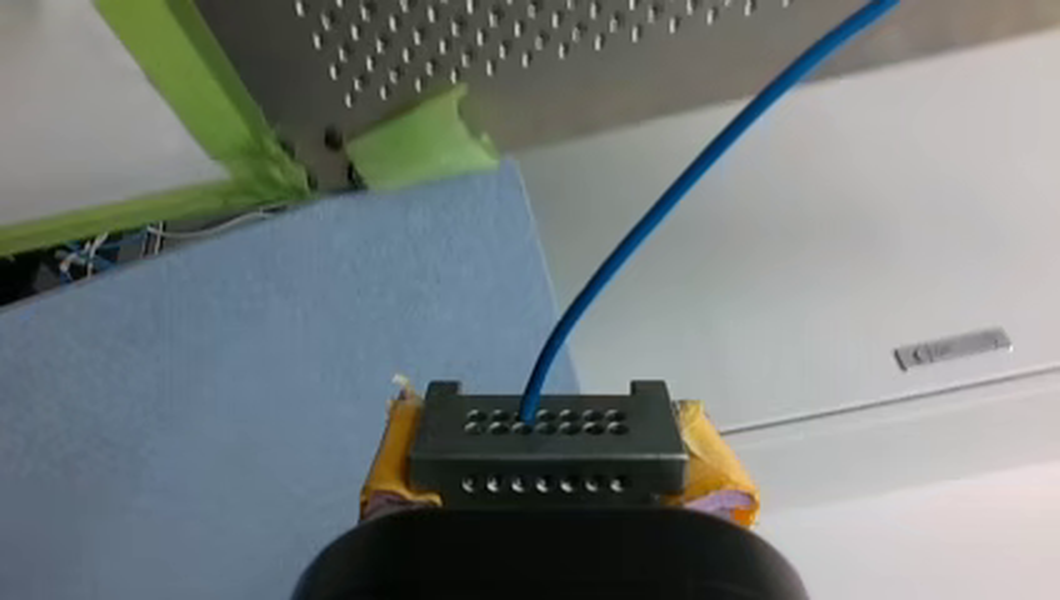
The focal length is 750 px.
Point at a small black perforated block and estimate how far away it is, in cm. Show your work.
Position in the image: (598, 456)
Endpoints: (413, 445), (683, 445)
Size in pixels = 683 - 413 = 270 px
Real size ≈ 4.0 cm
Distance = focal length × real size / size in pixels = 750 × 4.0 / 270 = 11.1 cm
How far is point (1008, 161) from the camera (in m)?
0.891
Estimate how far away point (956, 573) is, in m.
0.919
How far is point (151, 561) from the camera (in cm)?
68.0
